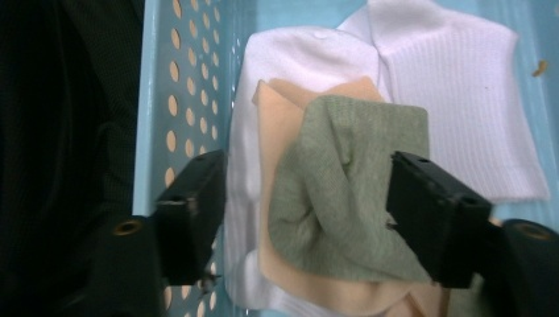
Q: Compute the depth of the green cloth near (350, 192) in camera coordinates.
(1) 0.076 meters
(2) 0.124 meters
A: 2
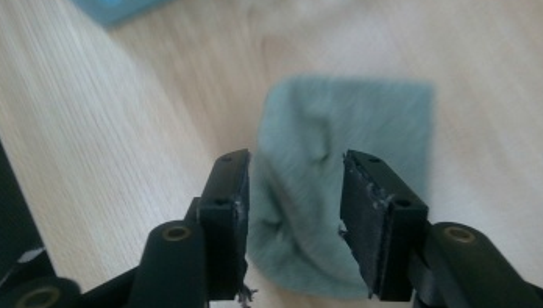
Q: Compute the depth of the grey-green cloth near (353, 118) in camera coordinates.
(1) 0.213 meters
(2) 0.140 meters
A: 2
